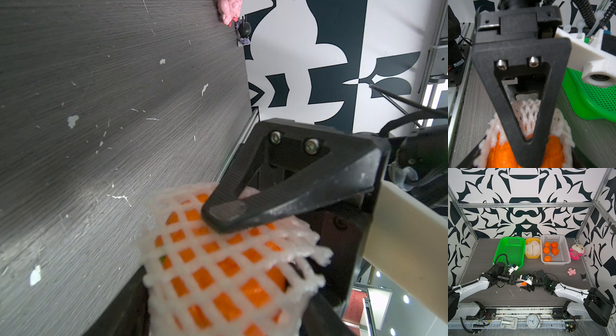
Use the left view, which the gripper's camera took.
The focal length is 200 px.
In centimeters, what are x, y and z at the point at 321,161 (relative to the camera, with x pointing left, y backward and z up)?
(-4.2, -9.0, 0.3)

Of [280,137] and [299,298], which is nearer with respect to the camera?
[299,298]

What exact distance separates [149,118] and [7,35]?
0.415 ft

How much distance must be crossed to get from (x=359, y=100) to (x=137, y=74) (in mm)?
629

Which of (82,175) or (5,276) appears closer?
(5,276)

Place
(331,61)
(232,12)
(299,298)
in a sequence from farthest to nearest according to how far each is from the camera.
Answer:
(331,61), (232,12), (299,298)

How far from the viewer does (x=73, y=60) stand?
14.9cm

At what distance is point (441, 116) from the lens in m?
0.145

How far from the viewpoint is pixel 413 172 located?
152mm

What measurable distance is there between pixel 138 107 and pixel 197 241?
0.615 ft

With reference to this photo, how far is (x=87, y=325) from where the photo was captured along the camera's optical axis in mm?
169

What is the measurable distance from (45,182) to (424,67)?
772 millimetres

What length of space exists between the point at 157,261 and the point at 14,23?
0.539ft

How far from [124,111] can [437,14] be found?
27.26 inches

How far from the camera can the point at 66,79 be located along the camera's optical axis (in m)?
0.145

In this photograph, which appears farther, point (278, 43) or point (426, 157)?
point (278, 43)

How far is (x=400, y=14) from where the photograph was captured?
48.3 centimetres

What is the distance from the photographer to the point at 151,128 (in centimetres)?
23.3

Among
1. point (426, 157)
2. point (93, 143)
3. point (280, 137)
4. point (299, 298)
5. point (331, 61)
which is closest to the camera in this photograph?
point (299, 298)

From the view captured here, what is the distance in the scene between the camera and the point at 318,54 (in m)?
0.569

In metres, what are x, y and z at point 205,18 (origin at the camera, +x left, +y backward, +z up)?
(0.034, -0.347, 0.247)

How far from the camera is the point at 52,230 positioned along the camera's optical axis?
142 mm

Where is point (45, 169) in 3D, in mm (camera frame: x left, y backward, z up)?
(126, -135, -1)
